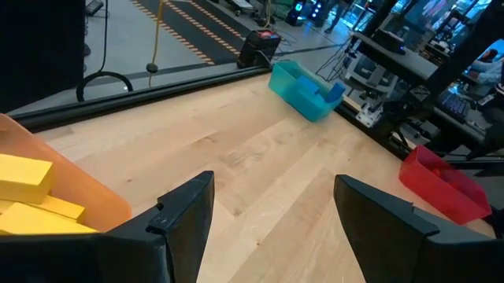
the orange tray @ (87,189) side-to-side offset ... Left: 18.2 cm
the orange tray @ (87,189) distance along gripper axis ... 13.2 cm
